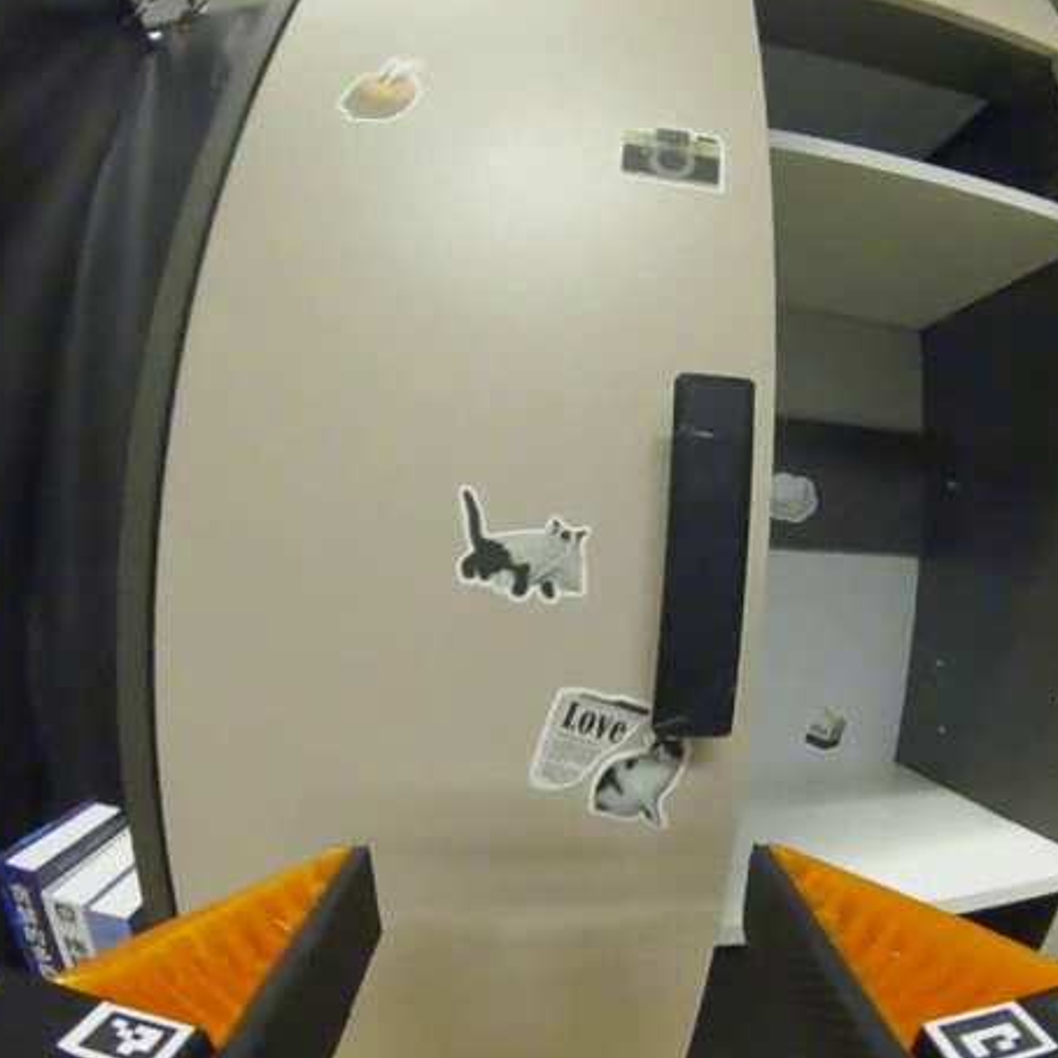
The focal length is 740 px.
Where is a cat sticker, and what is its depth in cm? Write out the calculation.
Pixel: (527, 562)
Opposite edges: (465, 536), (585, 574)
Apparent span = √((585 - 465)² + (574 - 536)²) = 126 px
True span ≈ 4.7 cm
Depth = focal length · true span / apparent span = 740 · 4.7 / 126 = 27.6 cm
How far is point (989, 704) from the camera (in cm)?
45.4
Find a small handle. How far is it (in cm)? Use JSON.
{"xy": [704, 597], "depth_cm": 24.5}
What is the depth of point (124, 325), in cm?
67.4
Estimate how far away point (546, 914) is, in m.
0.272
